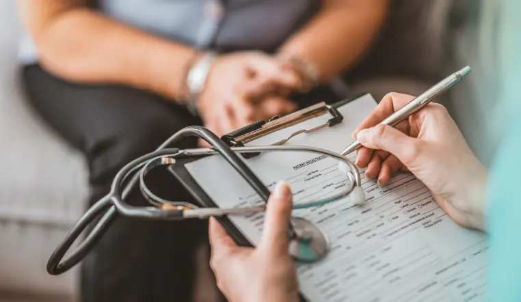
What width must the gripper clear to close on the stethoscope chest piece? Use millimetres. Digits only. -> 40
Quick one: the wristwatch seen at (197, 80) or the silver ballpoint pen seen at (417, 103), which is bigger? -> silver ballpoint pen
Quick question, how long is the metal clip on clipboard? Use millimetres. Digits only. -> 121
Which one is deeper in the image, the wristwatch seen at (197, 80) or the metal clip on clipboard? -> wristwatch
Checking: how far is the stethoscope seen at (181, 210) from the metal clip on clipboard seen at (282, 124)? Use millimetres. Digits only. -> 142
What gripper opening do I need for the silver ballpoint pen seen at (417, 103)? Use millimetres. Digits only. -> 10
